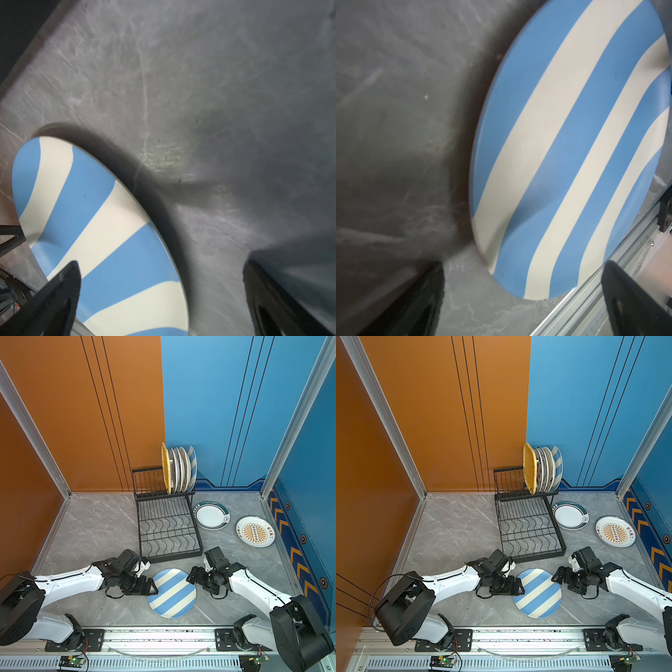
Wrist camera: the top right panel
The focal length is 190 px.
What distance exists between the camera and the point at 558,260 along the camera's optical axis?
14.4 centimetres

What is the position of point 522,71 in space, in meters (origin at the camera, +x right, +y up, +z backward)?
(0.009, 0.041, -0.084)

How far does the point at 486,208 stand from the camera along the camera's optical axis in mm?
95

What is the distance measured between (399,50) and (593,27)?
0.093m

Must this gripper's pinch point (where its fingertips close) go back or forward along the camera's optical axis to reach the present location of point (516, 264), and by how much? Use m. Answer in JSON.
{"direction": "forward", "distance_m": 0.025}

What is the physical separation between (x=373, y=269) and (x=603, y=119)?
0.486 feet

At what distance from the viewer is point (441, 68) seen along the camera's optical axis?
7.7 cm

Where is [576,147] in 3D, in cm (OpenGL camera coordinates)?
(4.8, 1.2, -11.8)

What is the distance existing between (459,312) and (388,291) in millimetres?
45

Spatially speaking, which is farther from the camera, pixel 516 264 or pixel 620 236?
pixel 620 236

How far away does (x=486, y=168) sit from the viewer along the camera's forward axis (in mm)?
89

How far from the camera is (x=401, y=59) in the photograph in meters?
0.070

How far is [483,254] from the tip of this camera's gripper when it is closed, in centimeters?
2.3

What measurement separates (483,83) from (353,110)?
48 millimetres

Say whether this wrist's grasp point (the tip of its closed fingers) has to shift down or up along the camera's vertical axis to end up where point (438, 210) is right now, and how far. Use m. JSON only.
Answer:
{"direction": "up", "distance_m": 0.031}

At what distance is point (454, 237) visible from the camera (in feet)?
0.331

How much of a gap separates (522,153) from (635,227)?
22.2cm

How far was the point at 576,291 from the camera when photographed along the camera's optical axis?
0.189 metres

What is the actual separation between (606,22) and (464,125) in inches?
3.70

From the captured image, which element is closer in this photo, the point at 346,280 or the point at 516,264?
the point at 346,280

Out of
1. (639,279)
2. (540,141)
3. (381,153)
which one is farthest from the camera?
(639,279)

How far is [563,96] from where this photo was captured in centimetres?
10.0

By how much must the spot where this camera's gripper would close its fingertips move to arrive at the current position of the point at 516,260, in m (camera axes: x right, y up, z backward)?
(-0.002, -0.005, -0.025)

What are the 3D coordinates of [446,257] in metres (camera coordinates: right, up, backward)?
(-0.029, -0.043, -0.102)

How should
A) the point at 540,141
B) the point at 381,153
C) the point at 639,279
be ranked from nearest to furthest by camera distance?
the point at 381,153
the point at 540,141
the point at 639,279

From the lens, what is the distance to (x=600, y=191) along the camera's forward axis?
149 millimetres

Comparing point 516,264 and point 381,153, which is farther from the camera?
point 516,264
